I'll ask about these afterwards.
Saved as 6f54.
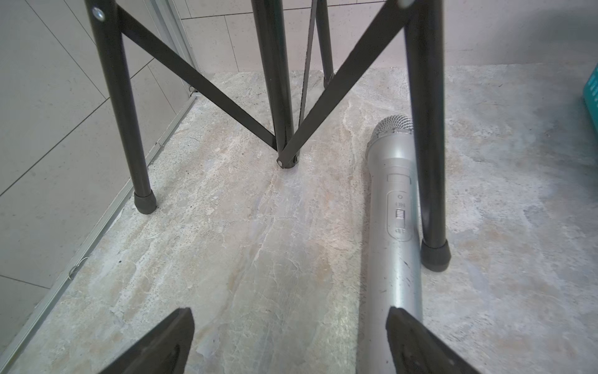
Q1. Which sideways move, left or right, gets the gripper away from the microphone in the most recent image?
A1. Left

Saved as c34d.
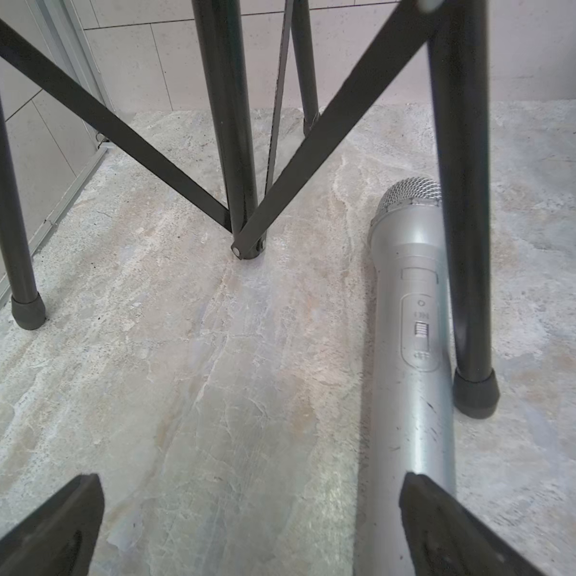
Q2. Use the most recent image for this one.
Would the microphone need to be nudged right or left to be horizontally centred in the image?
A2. Left

